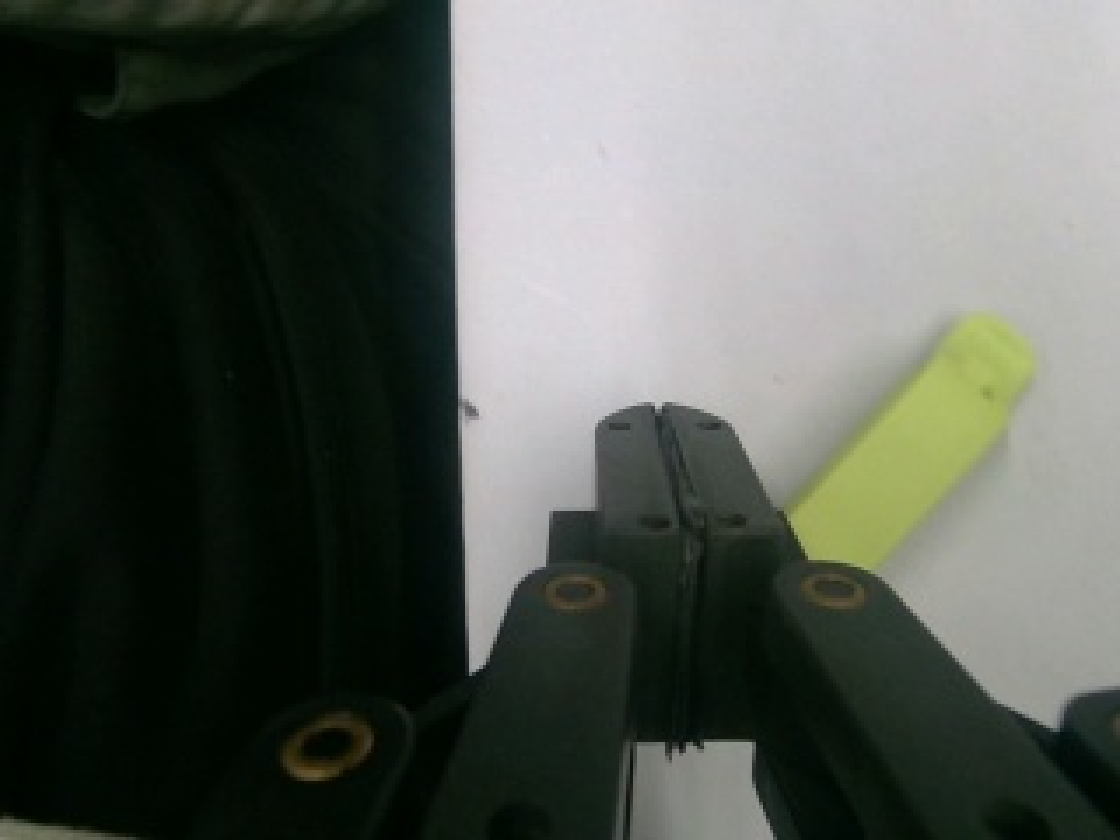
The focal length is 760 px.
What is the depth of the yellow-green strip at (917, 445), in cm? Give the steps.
Real size ≈ 1.5 cm
Edges: (879, 411), (957, 481)
Size in the image = sqrt((957 - 879)^2 + (481 - 411)^2) = 105 px
Depth = focal length * real size / size in the image = 760 * 1.5 / 105 = 10.9 cm
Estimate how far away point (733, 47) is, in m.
0.128
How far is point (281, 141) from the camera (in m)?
0.218
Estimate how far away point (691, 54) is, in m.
0.129
